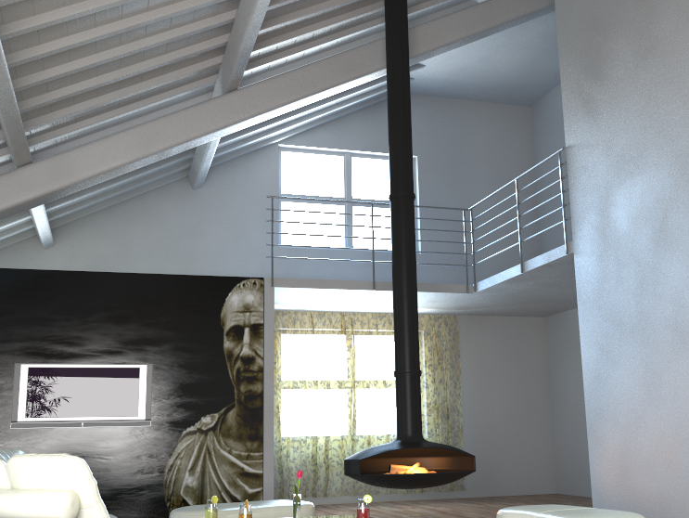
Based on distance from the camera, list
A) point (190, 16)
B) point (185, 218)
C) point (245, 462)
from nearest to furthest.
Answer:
point (190, 16) < point (245, 462) < point (185, 218)

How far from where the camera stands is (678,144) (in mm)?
6314

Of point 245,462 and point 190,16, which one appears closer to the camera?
point 190,16

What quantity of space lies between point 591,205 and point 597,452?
222cm

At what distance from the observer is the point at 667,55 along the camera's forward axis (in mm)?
6498

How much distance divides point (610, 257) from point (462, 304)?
144 inches

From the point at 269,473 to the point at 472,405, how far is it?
3663 millimetres

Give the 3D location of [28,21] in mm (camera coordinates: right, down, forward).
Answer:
(-2089, -1566, 5523)

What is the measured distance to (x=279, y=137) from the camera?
11345mm

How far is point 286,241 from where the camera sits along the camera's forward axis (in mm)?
11289

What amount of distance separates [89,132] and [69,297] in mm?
1790

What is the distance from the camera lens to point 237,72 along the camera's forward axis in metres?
7.54

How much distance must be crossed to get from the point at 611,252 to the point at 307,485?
891 centimetres

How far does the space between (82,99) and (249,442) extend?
12.9ft

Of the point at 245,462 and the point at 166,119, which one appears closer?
the point at 166,119

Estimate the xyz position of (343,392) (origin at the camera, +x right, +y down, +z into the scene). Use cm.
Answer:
(-2, 251, 1550)

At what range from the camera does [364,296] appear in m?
9.96

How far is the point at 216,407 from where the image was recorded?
8.81m

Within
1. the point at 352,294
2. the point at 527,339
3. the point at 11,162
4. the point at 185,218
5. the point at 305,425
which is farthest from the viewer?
the point at 305,425

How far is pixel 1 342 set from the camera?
838 cm

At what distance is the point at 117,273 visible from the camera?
8.83 metres

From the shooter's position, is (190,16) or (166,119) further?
(166,119)

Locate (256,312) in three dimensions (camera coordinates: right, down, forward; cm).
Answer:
(-97, 59, 914)
